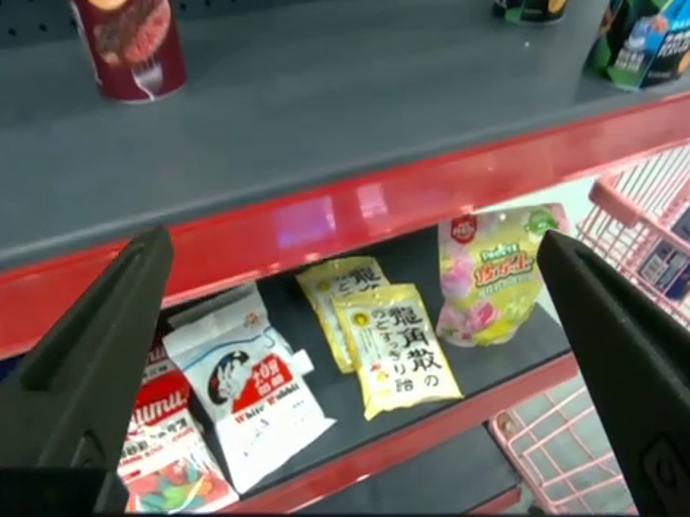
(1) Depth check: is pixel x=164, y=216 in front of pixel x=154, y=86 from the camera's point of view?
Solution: yes
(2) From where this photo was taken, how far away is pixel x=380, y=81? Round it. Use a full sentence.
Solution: Measured from the camera, pixel x=380, y=81 is 36 cm away.
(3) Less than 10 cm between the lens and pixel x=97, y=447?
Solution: yes
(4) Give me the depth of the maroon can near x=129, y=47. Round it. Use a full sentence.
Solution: The z-distance from the camera to the maroon can near x=129, y=47 is 31 cm.
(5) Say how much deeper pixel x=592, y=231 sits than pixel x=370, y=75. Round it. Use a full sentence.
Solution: The additional distance from the camera to pixel x=592, y=231, beyond pixel x=370, y=75, is 30 cm.
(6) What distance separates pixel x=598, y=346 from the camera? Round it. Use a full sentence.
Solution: By my estimate, pixel x=598, y=346 is 10 cm from the camera.
